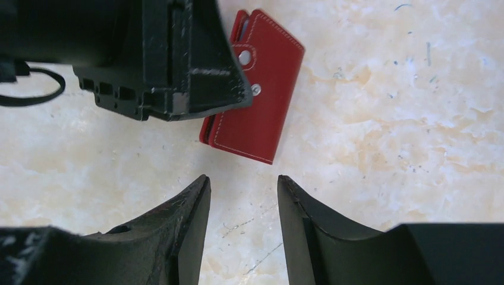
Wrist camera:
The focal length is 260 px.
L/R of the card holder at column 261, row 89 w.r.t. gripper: Right.
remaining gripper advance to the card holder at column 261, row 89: 77 mm.
